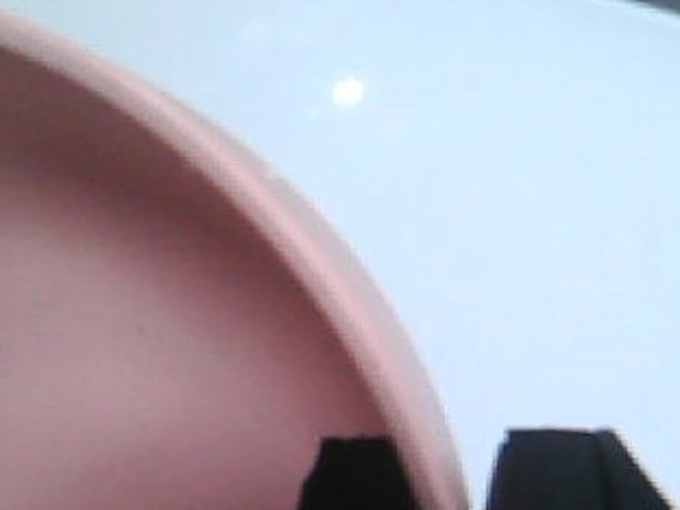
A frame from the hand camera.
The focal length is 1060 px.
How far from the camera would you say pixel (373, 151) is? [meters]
0.526 meters.
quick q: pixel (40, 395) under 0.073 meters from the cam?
No.
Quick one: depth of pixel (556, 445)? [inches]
4.4 inches.
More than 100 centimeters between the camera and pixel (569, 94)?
No.
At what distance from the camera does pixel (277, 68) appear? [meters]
0.588 meters.
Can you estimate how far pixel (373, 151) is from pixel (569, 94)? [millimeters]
114 millimeters.
